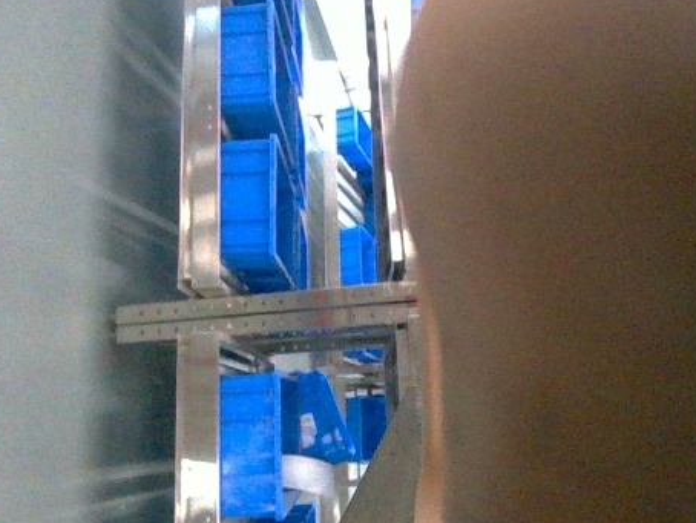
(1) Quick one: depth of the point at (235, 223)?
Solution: 157.6cm
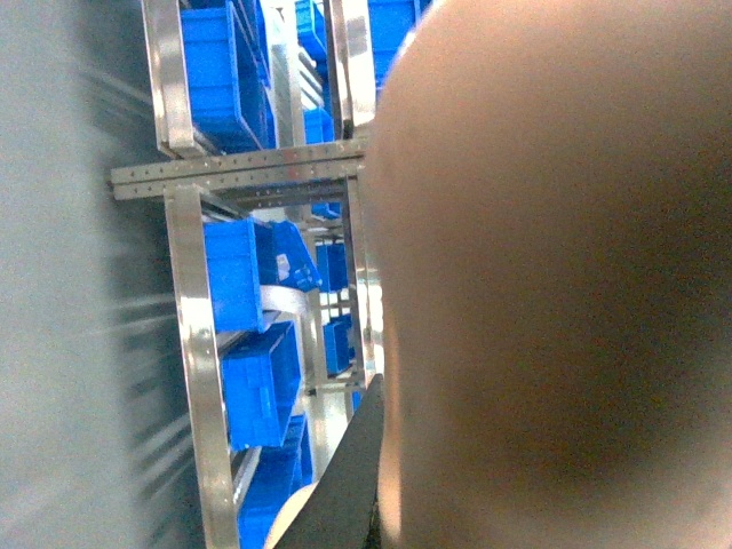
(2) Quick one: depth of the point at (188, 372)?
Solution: 134.7cm
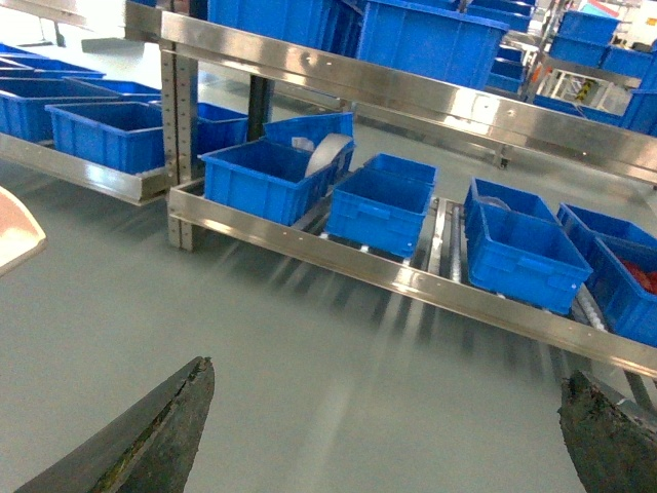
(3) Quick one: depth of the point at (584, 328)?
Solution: 120.2cm
